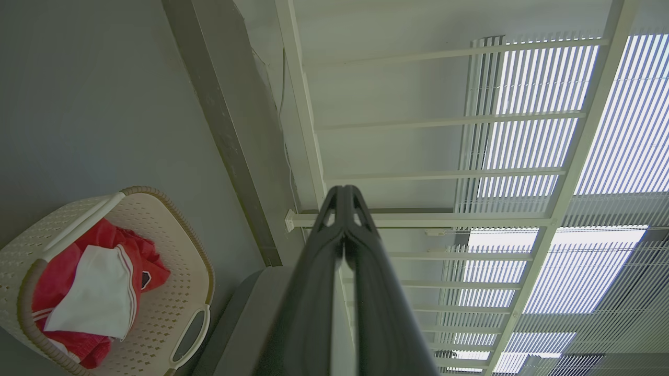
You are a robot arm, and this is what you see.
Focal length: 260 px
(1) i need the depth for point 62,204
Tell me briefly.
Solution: About 36.7 centimeters from the camera.
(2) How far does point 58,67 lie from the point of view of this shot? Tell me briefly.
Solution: Close to 36.5 centimeters.
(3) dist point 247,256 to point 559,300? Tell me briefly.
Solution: Approximately 148.4 centimeters.
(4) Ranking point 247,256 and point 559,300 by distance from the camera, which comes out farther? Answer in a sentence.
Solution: I'd go with point 559,300.
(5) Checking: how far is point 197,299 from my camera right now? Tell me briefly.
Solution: Depth: 47.7 centimeters.
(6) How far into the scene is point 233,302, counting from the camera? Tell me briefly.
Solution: 70.8 centimeters or so.
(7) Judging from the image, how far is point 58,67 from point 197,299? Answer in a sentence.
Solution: I get 44.7 centimeters.
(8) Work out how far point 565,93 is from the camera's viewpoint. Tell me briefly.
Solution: 72.1 centimeters, roughly.
